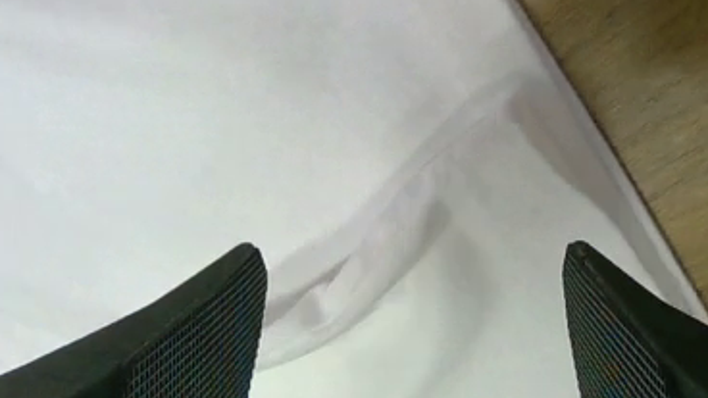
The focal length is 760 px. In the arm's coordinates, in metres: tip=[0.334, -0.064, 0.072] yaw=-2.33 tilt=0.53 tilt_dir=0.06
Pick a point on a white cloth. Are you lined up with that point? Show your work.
White cloth: pixel (158, 4)
Where the gripper would land: (507, 126)
Offset right in the image ~ -0.110 m
Offset up in the image ~ 0.020 m
Image right, in the arm's axes = (cos(yaw), sin(yaw)) = (cos(-2.33), sin(-2.33)) = (-0.688, -0.725)
Image up, in the arm's axes = (-sin(yaw), cos(yaw)) = (0.725, -0.688)
Move = offset right * image right + offset up * image up = -0.110 * (-0.688, -0.725) + 0.020 * (0.725, -0.688) = (0.090, 0.066) m
Goal = tip + move = (0.334, -0.064) + (0.090, 0.066) = (0.424, 0.002) m
Distance to move = sqrt(0.090**2 + 0.066**2) = 0.112 m
Lined up (within 0.02 m)? 0.112 >= 0.02, so no
